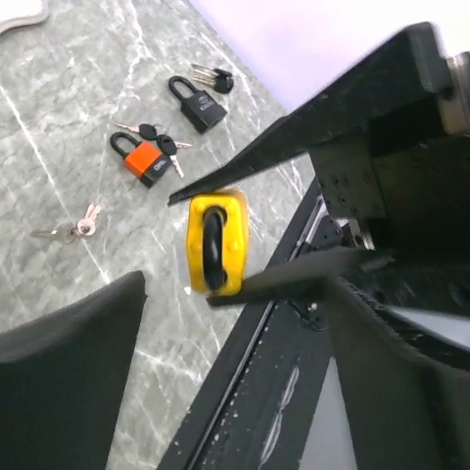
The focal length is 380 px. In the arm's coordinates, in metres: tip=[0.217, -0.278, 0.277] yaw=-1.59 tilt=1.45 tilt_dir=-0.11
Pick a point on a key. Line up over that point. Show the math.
Key: at (64, 234)
Spot straight below the gripper: (65, 381)
Gap right in the image ≈ -0.036 m
Gap up in the image ≈ 0.133 m
Image right, in the arm's axes = (cos(yaw), sin(yaw)) = (cos(-1.59), sin(-1.59)) = (-0.019, -1.000)
Image up, in the arm's axes = (-sin(yaw), cos(yaw)) = (1.000, -0.019)
Move = gap right × image right + gap up × image up = -0.036 × (-0.019, -1.000) + 0.133 × (1.000, -0.019) = (0.134, 0.033) m
New position = tip + move = (0.217, -0.278) + (0.134, 0.033) = (0.351, -0.245) m
Distance to move = √(0.134² + 0.033²) = 0.138 m
Lined up to begin with (within 0.02 m)? 0.138 ≥ 0.02, so no
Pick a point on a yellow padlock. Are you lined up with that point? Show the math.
Yellow padlock: at (218, 214)
Spot straight below the gripper: (65, 381)
Gap right in the image ≈ -0.010 m (measured parallel to the ground, though from here the point appears right of the landing spot)
Gap up in the image ≈ 0.029 m
Image right, in the arm's axes = (cos(yaw), sin(yaw)) = (cos(-1.59), sin(-1.59)) = (-0.019, -1.000)
Image up, in the arm's axes = (-sin(yaw), cos(yaw)) = (1.000, -0.019)
Move = gap right × image right + gap up × image up = -0.010 × (-0.019, -1.000) + 0.029 × (1.000, -0.019) = (0.029, 0.009) m
New position = tip + move = (0.217, -0.278) + (0.029, 0.009) = (0.246, -0.269) m
Distance to move = √(0.029² + 0.009²) = 0.030 m
Lined up (within 0.02 m)? 0.030 ≥ 0.02, so no
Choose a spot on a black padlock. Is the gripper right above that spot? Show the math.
Black padlock: at (201, 110)
Spot straight below the gripper: (65, 381)
Gap right in the image ≈ 0.081 m
Gap up in the image ≈ 0.365 m
Image right, in the arm's axes = (cos(yaw), sin(yaw)) = (cos(-1.59), sin(-1.59)) = (-0.019, -1.000)
Image up, in the arm's axes = (-sin(yaw), cos(yaw)) = (1.000, -0.019)
Move = gap right × image right + gap up × image up = 0.081 × (-0.019, -1.000) + 0.365 × (1.000, -0.019) = (0.363, -0.088) m
New position = tip + move = (0.217, -0.278) + (0.363, -0.088) = (0.580, -0.366) m
Distance to move = √(0.363² + (-0.088)²) = 0.374 m
Lined up (within 0.02 m)? 0.374 ≥ 0.02, so no
